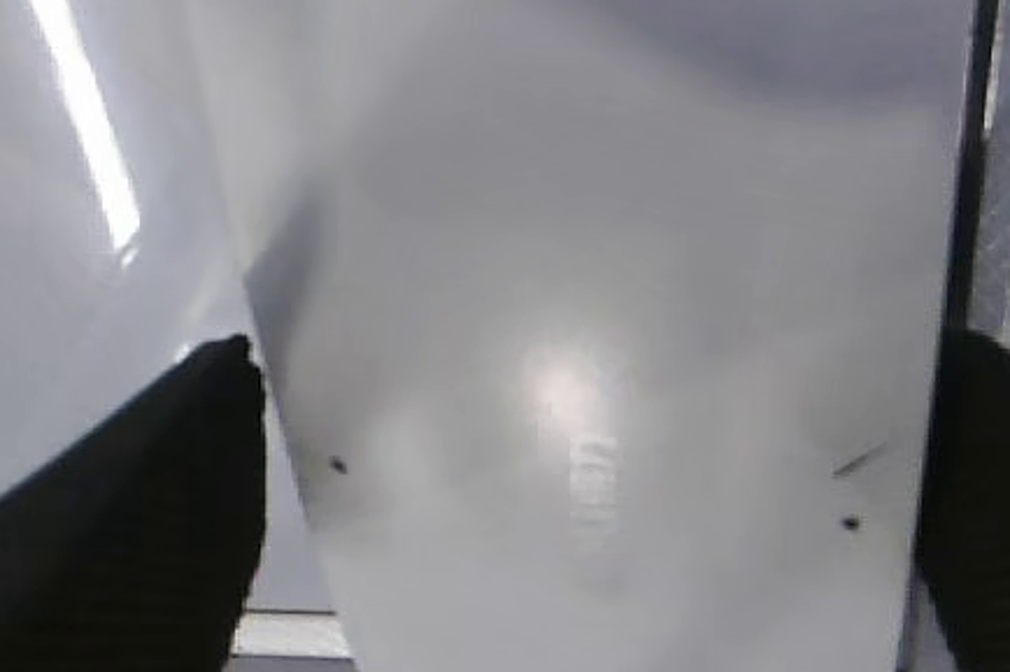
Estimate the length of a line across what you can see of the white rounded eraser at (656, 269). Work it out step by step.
Actual span ≈ 6.4 cm
Edge pixels: (247, 269), (943, 269)
Apparent span = 943 - 247 = 696 px
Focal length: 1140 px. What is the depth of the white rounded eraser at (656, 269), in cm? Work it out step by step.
Depth = focal length × actual span / apparent span = 1140 × 6.4 / 696 = 10.5 cm
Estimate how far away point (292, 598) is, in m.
0.184
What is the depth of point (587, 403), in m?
0.111
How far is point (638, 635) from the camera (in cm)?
12.8
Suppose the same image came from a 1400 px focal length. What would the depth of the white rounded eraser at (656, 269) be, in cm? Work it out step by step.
Depth = focal length × actual span / apparent span = 1400 × 6.4 / 696 = 12.9 cm
